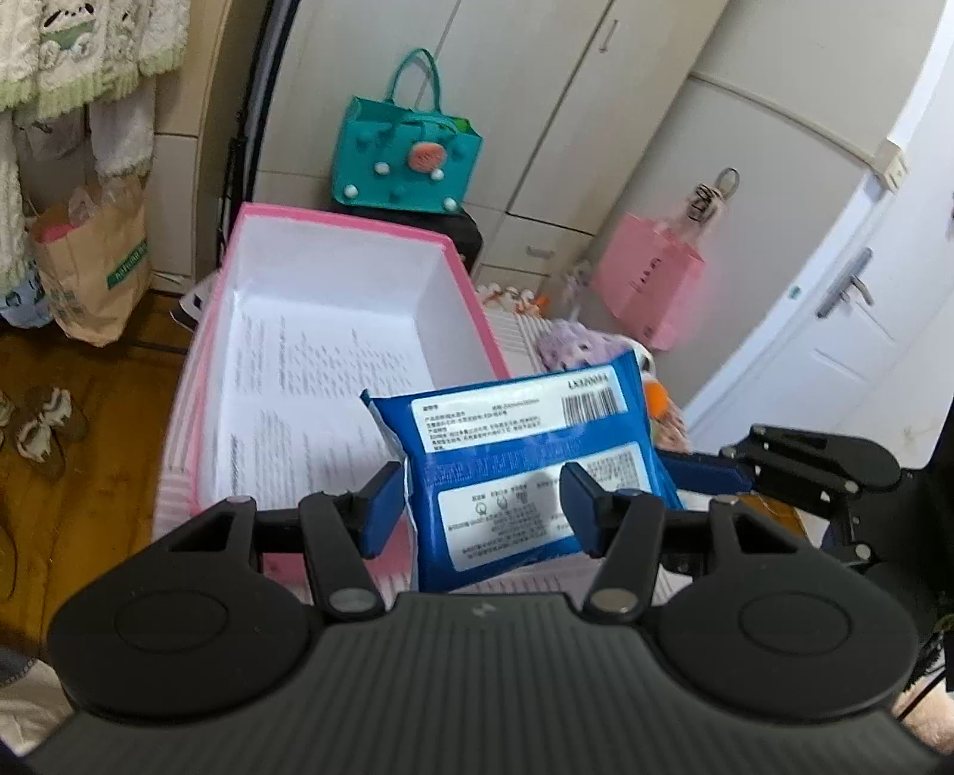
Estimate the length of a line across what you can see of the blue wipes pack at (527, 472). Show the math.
Actual size: about 6.9 cm
Edge pixels: (502, 382), (552, 558)
Size in the image = sqrt((552 - 502)^2 + (558 - 382)^2) = 183 px
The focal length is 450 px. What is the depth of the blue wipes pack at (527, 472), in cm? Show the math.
Distance from the camera = focal length * actual size / size in the image = 450 * 6.9 / 183 = 17.0 cm
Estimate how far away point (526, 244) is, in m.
1.339
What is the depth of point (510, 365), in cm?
51.0
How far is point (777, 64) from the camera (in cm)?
74.7
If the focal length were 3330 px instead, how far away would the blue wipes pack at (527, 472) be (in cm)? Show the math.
Distance from the camera = focal length * actual size / size in the image = 3330 * 6.9 / 183 = 125.6 cm
